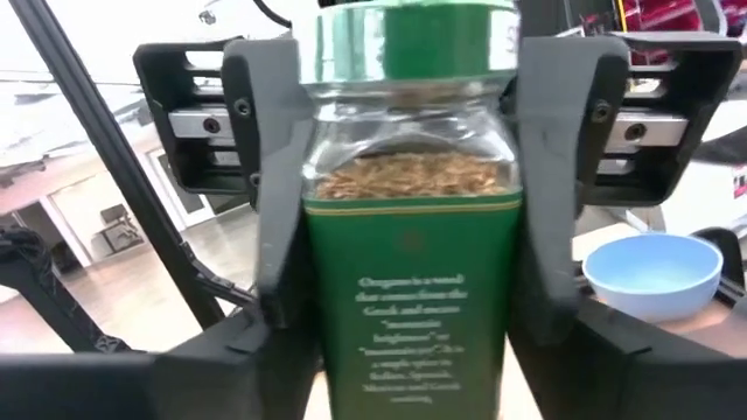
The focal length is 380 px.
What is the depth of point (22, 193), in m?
4.104
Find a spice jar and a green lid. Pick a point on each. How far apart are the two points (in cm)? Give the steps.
Spice jar: at (411, 174), depth ≈ 6.8 cm
Green lid: at (385, 40), depth ≈ 6.0 cm
Difference in the image plane ≈ 2.1 cm
Depth difference = 6.8 - 6.0 = 0.8 cm
Total distance = √(difference in the image plane² + depth difference²) = √(2.1² + 0.8²) = 2.2 cm
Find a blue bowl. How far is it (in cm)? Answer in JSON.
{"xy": [651, 272], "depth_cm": 52.2}
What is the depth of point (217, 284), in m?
0.620
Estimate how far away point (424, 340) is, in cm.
7.8
